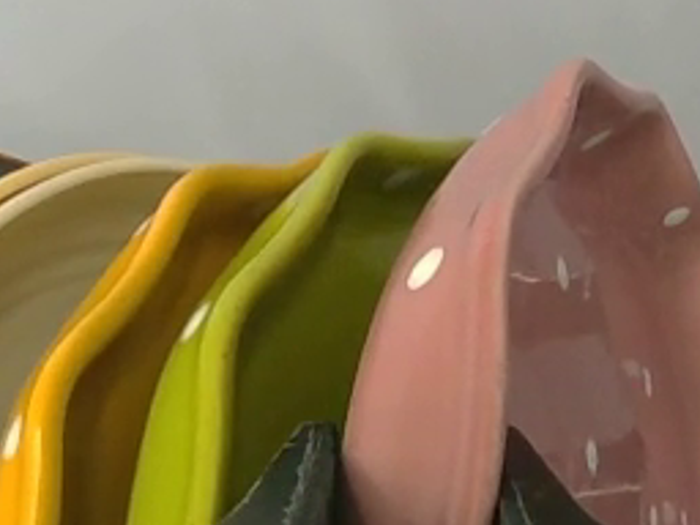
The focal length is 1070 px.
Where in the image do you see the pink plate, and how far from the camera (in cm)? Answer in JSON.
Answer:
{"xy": [591, 302], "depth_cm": 20.8}

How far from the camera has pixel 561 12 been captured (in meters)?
0.447

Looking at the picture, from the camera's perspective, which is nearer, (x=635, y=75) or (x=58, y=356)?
(x=58, y=356)

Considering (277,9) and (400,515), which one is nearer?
(400,515)

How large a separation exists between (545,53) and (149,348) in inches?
13.05

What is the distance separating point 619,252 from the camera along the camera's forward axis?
21.9 centimetres

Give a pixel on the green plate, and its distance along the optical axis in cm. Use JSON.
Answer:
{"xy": [263, 329], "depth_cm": 16.4}

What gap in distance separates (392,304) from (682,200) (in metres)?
0.107

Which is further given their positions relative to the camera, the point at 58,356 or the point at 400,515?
the point at 58,356

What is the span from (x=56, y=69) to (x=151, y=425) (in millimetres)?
420

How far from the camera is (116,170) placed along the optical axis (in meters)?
0.224

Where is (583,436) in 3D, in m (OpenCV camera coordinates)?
(0.044, 0.032, 0.196)

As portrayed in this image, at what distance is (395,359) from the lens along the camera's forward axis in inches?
5.02

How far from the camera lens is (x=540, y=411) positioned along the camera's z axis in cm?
18.3

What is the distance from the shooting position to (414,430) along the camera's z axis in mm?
120

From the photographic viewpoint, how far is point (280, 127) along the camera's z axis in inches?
21.17

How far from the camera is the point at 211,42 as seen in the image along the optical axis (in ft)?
1.655

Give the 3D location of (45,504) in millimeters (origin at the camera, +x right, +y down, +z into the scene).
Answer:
(-42, 34, 151)

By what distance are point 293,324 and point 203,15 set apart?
349 millimetres
